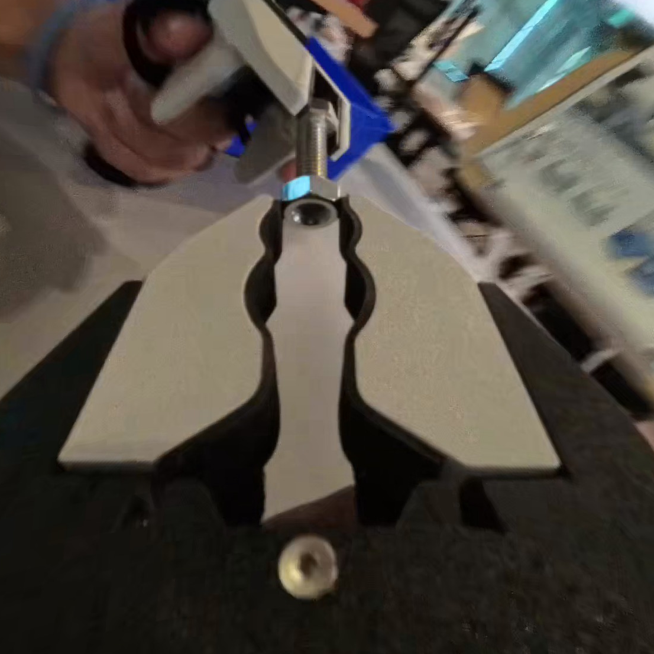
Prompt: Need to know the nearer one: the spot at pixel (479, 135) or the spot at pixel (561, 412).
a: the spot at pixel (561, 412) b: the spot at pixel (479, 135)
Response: a

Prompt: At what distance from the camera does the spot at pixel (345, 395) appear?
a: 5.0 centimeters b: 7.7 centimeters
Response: b

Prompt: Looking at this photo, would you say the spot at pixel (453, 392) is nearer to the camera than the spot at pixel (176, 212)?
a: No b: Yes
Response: b

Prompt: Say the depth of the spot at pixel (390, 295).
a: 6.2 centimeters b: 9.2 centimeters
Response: b

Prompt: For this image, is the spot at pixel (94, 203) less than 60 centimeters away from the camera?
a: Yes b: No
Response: a

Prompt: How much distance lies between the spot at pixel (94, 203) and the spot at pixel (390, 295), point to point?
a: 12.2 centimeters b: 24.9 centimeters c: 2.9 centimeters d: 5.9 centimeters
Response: b

